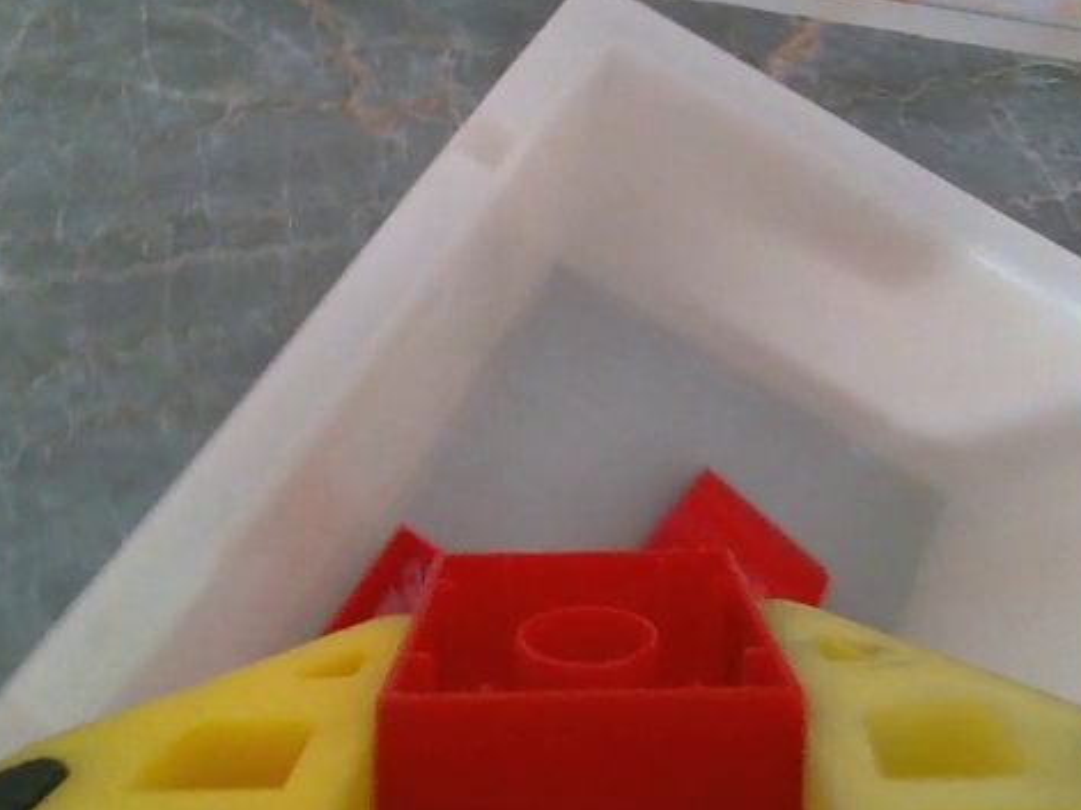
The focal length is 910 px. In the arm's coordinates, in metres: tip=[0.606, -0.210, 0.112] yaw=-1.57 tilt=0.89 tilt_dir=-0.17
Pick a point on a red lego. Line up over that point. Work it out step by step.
Red lego: at (590, 710)
Going straight down, the gripper lands at: (599, 655)
Gap right in the image ≈ -0.006 m
Gap up in the image ≈ -0.006 m
Image right, in the arm's axes = (cos(yaw), sin(yaw)) = (cos(-1.57), sin(-1.57)) = (0.001, -1.000)
Image up, in the arm's axes = (-sin(yaw), cos(yaw)) = (1.000, 0.001)
Move = gap right × image right + gap up × image up = -0.006 × (0.001, -1.000) + (-0.006) × (1.000, 0.001) = (-0.006, 0.006) m
Goal = tip + move = (0.606, -0.210) + (-0.006, 0.006) = (0.600, -0.204) m
Distance to move = √((-0.006)² + 0.006²) = 0.008 m
Lined up before moving (within 0.02 m)? 0.008 < 0.02, so yes
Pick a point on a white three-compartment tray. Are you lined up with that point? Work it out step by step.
White three-compartment tray: at (657, 271)
Going straight down, the gripper lands at: (599, 655)
Gap right in the image ≈ 0.023 m
Gap up in the image ≈ 0.075 m
Image right, in the arm's axes = (cos(yaw), sin(yaw)) = (cos(-1.57), sin(-1.57)) = (0.001, -1.000)
Image up, in the arm's axes = (-sin(yaw), cos(yaw)) = (1.000, 0.001)
Move = gap right × image right + gap up × image up = 0.023 × (0.001, -1.000) + 0.075 × (1.000, 0.001) = (0.075, -0.023) m
Goal = tip + move = (0.606, -0.210) + (0.075, -0.023) = (0.681, -0.233) m
Distance to move = √(0.075² + (-0.023)²) = 0.078 m
Lined up (within 0.02 m)? 0.078 ≥ 0.02, so no
